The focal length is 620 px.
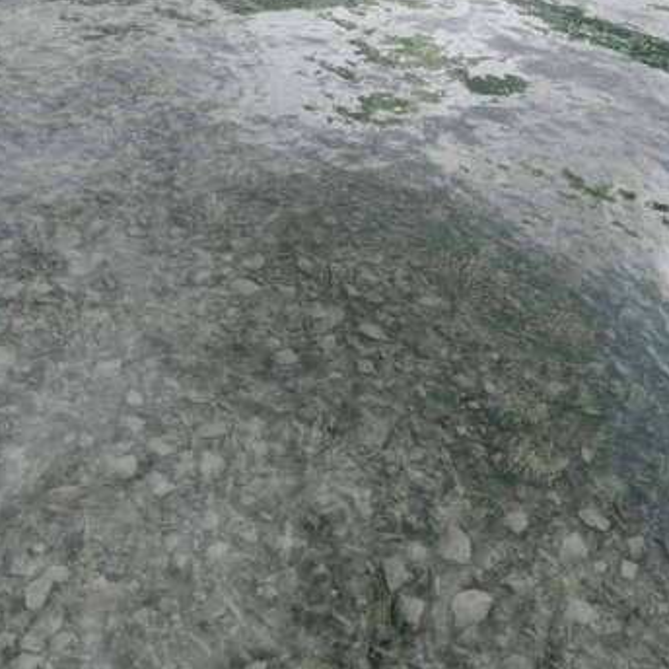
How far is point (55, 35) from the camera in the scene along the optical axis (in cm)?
867

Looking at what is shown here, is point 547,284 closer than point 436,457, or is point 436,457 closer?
point 436,457

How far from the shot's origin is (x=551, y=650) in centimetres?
359

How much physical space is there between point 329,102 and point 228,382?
524cm

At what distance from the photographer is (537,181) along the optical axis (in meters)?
7.96

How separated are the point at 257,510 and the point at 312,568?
1.75ft

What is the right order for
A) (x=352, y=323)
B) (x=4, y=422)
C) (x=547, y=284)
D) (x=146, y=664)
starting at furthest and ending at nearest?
(x=547, y=284), (x=352, y=323), (x=4, y=422), (x=146, y=664)

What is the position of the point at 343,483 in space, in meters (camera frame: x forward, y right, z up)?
(4.33, 0.08, -1.05)

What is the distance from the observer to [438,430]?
4.76m

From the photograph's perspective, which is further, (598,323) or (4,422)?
(598,323)

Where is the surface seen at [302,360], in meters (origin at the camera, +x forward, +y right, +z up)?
(5.14, -0.24, -0.23)

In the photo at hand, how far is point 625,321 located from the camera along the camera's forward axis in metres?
6.02

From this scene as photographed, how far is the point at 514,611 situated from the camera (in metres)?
3.76

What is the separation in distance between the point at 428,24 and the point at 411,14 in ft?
1.64

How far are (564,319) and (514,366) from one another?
0.92 metres

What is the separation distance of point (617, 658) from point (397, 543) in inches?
59.3

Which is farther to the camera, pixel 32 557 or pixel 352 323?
pixel 352 323

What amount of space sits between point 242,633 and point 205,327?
2.53m

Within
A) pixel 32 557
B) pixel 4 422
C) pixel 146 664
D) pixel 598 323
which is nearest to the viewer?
pixel 146 664

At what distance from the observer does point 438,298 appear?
5.96m

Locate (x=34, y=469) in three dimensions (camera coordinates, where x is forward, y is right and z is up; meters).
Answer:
(4.14, -1.89, -0.87)

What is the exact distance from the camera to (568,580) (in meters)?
3.91

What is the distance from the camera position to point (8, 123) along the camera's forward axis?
707 cm
